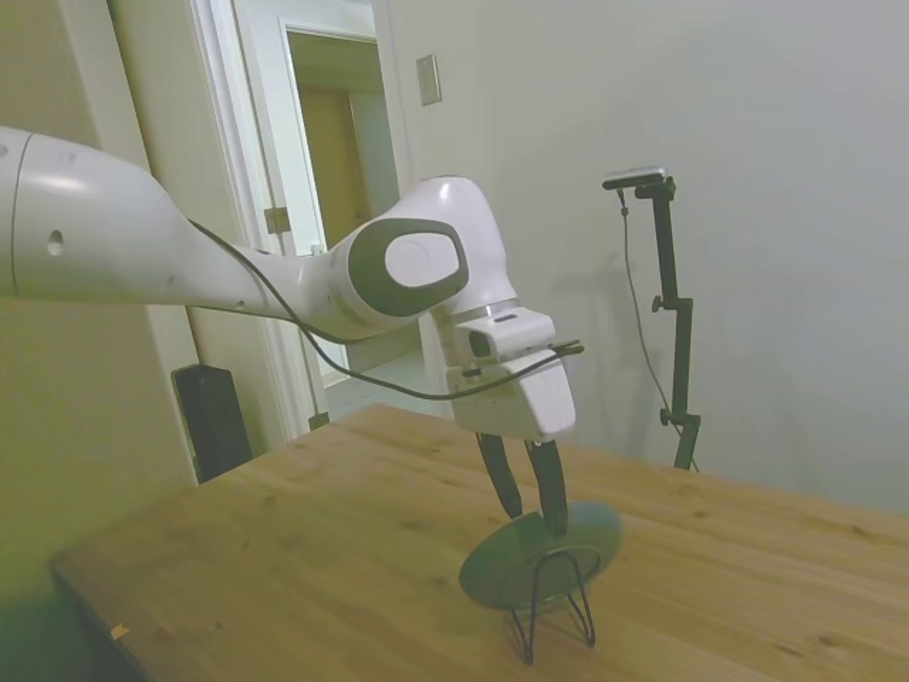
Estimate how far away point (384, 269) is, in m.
0.454
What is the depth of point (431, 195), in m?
0.511
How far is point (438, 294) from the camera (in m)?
0.480
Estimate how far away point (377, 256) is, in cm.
45.4
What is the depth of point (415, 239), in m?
0.469
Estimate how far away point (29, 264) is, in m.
0.342
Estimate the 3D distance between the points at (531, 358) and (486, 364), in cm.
4.7
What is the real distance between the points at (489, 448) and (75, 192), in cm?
42.0
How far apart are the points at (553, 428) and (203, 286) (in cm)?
32.0
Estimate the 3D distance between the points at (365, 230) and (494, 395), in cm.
19.3
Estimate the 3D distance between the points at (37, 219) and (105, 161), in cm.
5.9
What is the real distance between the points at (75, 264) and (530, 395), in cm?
33.4
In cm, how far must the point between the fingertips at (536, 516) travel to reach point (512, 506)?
4.1
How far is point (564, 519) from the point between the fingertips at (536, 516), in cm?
4.8
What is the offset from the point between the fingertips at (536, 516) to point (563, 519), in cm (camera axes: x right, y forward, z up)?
1.9, -4.3, 1.1
